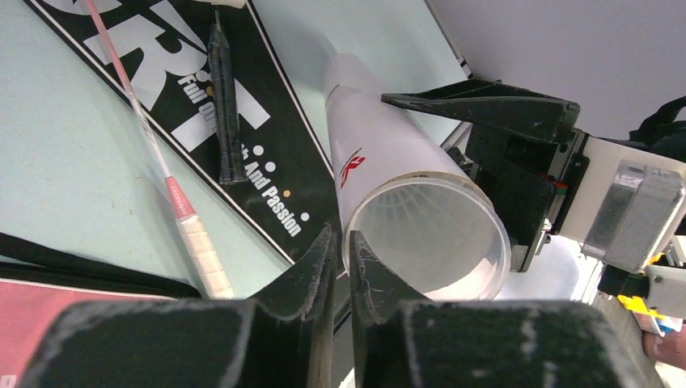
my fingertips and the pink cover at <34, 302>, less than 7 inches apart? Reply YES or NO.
NO
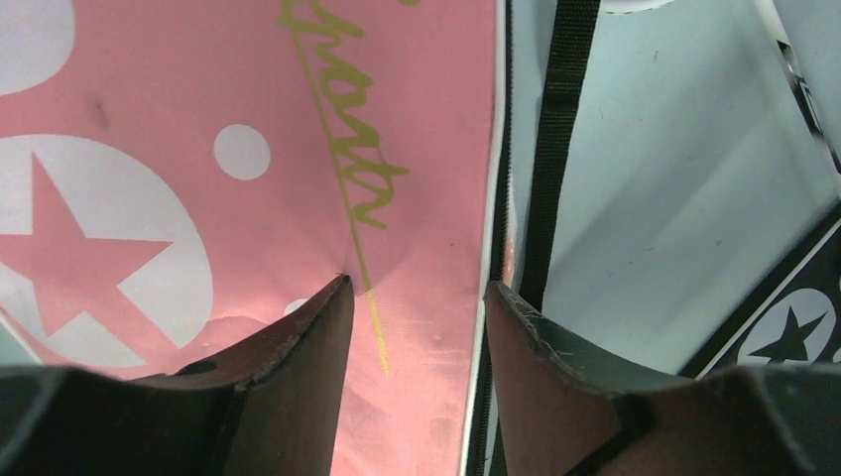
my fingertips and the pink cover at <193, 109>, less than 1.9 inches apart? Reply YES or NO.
NO
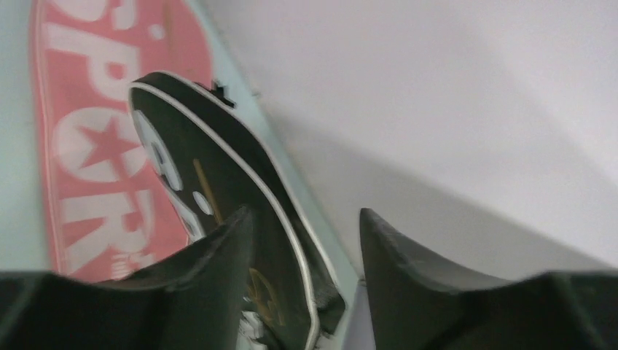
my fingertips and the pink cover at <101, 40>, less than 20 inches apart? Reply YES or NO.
YES
